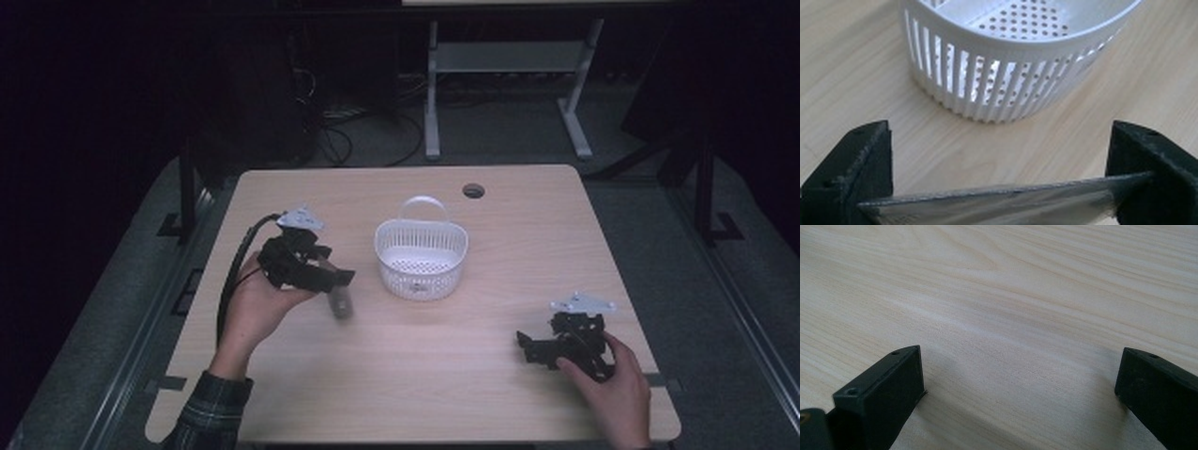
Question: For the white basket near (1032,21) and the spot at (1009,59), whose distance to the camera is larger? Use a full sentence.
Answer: As for the white basket near (1032,21) and the spot at (1009,59), the farther away is the white basket near (1032,21).

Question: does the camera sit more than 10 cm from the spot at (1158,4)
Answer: Yes.

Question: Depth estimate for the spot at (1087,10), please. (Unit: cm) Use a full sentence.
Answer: The spot at (1087,10) is at a depth of 29.6 cm.

